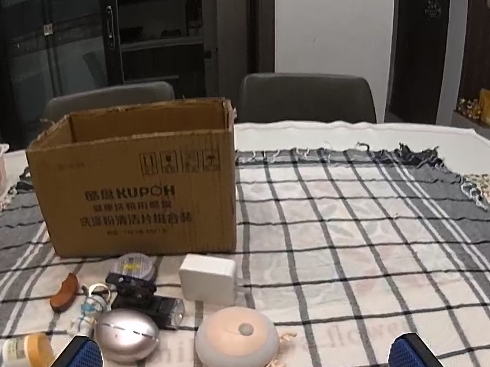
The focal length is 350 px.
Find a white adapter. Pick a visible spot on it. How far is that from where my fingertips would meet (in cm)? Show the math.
Where the fingertips would meet: pixel (246, 334), depth ≈ 12.9 cm
White adapter: pixel (206, 277), depth ≈ 33.3 cm
Forward = object depth - fingertip depth = 33.3 - 12.9 = 20.4 cm
Right of the fingertips ≈ -3.7 cm
Down from the fingertips ≈ 0.2 cm
Distance = sqrt(forward^2 + right^2 + down^2) = sqrt(20.4^2 + (-3.7)^2 + 0.2^2) = 20.7 cm
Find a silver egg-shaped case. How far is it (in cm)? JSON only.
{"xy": [127, 335], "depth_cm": 28.7}
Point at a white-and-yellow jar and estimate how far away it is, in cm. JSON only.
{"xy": [27, 356], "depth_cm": 25.1}
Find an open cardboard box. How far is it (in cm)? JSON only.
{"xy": [138, 192], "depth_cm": 35.9}
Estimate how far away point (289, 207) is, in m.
0.502
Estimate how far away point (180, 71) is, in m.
3.235
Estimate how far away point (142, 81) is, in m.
3.248
